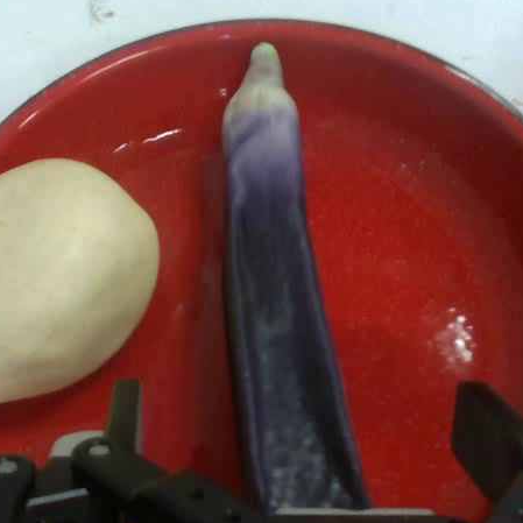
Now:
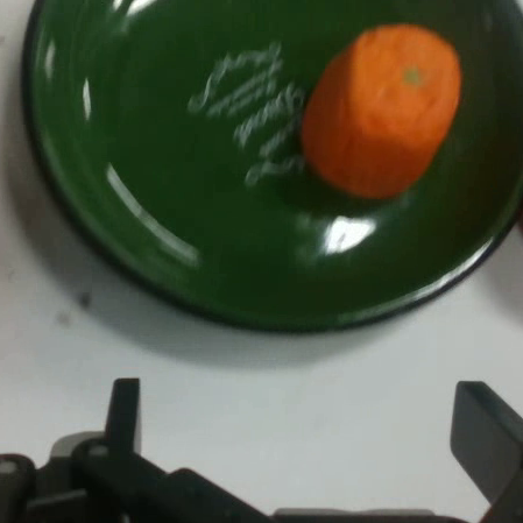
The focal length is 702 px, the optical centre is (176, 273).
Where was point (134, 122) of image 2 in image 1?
out of view
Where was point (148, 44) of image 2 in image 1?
out of view
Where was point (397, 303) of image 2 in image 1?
out of view
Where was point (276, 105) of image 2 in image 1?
out of view
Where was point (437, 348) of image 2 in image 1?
out of view
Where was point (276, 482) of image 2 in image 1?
out of view
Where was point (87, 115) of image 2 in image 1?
out of view
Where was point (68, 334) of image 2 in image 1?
out of view
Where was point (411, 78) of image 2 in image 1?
out of view
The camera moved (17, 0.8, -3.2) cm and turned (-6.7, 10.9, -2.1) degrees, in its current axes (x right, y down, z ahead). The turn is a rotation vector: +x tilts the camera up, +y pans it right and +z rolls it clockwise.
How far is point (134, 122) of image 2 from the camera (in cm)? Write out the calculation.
Same point in image 1: out of view, so can't triangulate
Depth ≈ 31.9 cm
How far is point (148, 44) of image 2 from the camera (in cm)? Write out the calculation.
Same point in image 1: out of view, so can't triangulate
Depth ≈ 32.8 cm
